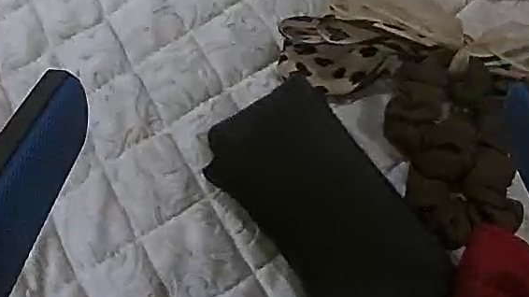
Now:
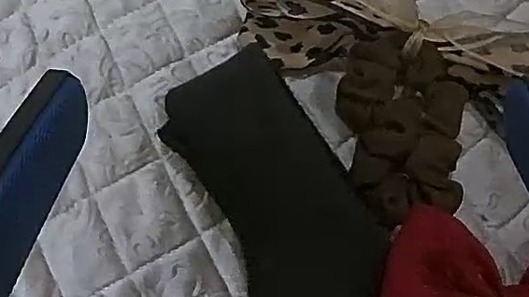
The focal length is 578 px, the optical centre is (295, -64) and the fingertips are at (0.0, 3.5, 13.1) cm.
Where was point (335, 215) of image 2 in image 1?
[394, 242]
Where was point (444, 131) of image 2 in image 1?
[497, 147]
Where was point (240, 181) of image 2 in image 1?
[292, 214]
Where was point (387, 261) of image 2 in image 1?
[452, 285]
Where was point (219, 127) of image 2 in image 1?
[266, 161]
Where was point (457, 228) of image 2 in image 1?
[520, 247]
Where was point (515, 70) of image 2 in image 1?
out of view
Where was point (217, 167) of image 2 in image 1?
[266, 202]
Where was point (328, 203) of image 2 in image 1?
[385, 230]
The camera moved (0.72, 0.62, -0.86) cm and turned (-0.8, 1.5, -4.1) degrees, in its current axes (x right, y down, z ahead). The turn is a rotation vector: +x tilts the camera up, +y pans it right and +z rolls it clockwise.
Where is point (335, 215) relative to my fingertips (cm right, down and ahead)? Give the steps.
Match in image 1: (394, 242)
Lens distortion: too large to triangulate
Depth by eye ≈ 17.1 cm
Right of the camera ≈ 1.3 cm
Down from the camera ≈ 9.0 cm
From the fingertips = (right, down, depth) − fingertips = (1.3, 9.0, 17.1) − (0.0, 3.5, 13.1) = (1.3, 5.5, 4.0) cm
Between the fingers? no
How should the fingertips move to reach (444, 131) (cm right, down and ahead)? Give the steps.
Match in image 1: (497, 147)
Lens distortion: too large to triangulate
Depth by eye ≈ 20.7 cm
Right of the camera ≈ 5.7 cm
Down from the camera ≈ 7.5 cm
From the fingertips = (right, down, depth) − fingertips = (5.7, 7.5, 20.7) − (0.0, 3.5, 13.1) = (5.7, 4.0, 7.6) cm
Between the fingers? no
